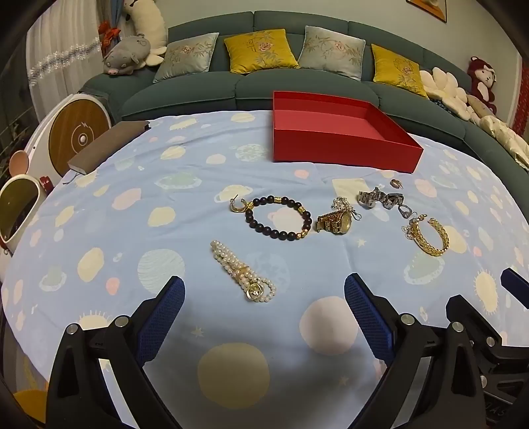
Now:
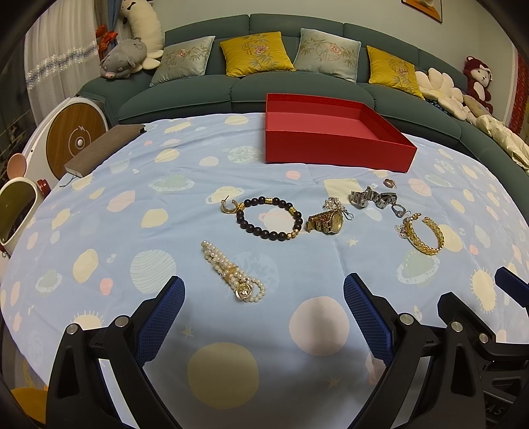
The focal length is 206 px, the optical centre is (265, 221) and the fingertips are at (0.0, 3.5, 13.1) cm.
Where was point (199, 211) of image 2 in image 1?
[207, 209]
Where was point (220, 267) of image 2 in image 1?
[231, 267]
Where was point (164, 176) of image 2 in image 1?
[170, 174]
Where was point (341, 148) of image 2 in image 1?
[348, 148]
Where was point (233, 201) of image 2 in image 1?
[242, 199]
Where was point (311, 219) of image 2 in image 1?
[321, 219]
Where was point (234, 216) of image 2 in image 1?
[243, 215]
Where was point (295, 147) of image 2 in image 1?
[303, 145]
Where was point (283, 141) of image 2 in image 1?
[291, 140]
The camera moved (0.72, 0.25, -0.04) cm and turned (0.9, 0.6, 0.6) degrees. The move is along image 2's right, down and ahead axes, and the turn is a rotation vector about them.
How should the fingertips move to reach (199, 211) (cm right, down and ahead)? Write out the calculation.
In image 1: (207, 209)
Lens distortion: small
Without the rotation = (207, 209) rotated by (-0.9, -0.6, -0.6) degrees = (205, 213)
Parallax in x = 205 - 199 = 6 px, too small to triangulate
Depth ~ 21.6 cm
Right of the camera ~ -7.2 cm
Down from the camera ~ -1.2 cm
From the fingertips = (right, down, depth) - fingertips = (-7.2, -1.2, 21.6) - (0.0, 3.5, 13.1) = (-7.2, -4.7, 8.5) cm
Between the fingers? no
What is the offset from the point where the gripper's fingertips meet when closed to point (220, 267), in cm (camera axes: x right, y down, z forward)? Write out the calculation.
In image 1: (231, 267)
Lens distortion: small
Without the rotation = (231, 267) rotated by (-0.9, -0.6, -0.6) degrees = (229, 271)
Parallax in x = 229 - 220 = 9 px, too small to triangulate
Depth ~ 16.3 cm
Right of the camera ~ -3.7 cm
Down from the camera ~ 3.8 cm
From the fingertips = (right, down, depth) - fingertips = (-3.7, 3.8, 16.3) - (0.0, 3.5, 13.1) = (-3.7, 0.3, 3.2) cm
Between the fingers? no
